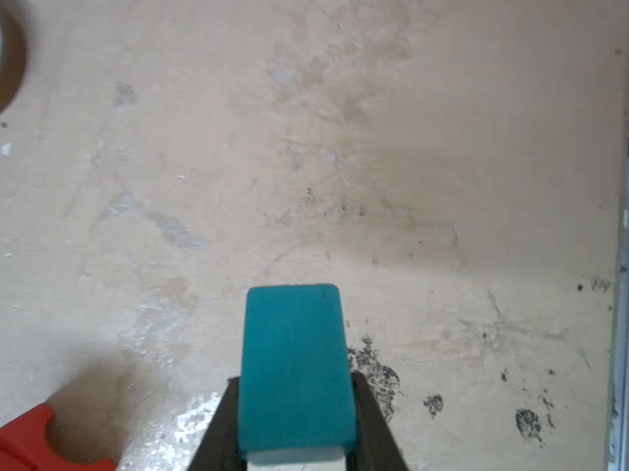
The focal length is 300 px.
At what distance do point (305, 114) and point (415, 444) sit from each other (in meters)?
0.209

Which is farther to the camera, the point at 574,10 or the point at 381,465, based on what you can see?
the point at 574,10

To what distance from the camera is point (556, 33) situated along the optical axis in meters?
0.220

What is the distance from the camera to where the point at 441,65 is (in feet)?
0.692

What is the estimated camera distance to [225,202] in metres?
0.192

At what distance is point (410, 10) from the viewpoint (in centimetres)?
21.2

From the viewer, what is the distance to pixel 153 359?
7.15 inches

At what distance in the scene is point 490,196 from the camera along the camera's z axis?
0.684 feet

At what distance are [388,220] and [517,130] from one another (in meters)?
0.107

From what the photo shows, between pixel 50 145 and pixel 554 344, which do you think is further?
pixel 554 344

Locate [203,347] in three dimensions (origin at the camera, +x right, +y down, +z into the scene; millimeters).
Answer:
(-70, 66, 185)

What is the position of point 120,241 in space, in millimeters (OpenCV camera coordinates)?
(-127, 4, 184)

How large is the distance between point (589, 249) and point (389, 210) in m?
0.134

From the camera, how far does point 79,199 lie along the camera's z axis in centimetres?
18.3

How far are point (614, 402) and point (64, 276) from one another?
359mm

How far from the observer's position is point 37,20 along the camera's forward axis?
0.609 ft

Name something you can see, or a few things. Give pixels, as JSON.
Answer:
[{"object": "teal block", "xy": [292, 329]}]

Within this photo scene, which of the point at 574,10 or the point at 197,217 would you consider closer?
the point at 197,217
